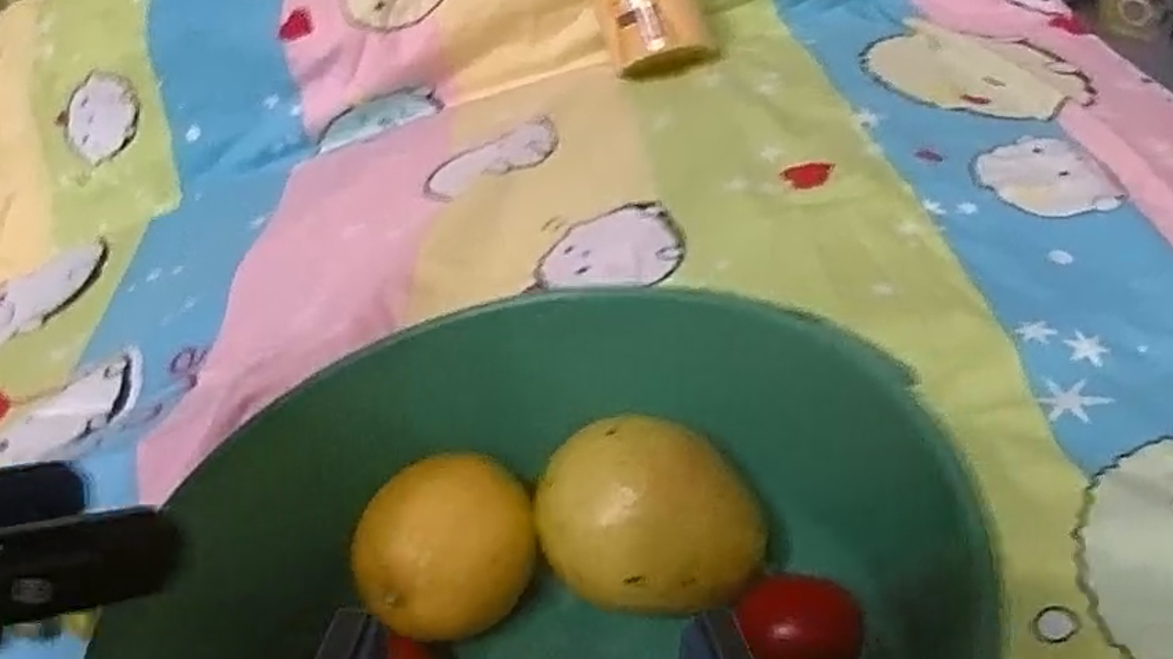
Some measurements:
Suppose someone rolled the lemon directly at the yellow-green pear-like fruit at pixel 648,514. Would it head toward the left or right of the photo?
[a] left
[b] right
[b] right
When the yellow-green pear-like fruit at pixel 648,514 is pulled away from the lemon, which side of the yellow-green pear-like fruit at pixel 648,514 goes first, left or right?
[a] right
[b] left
[a] right
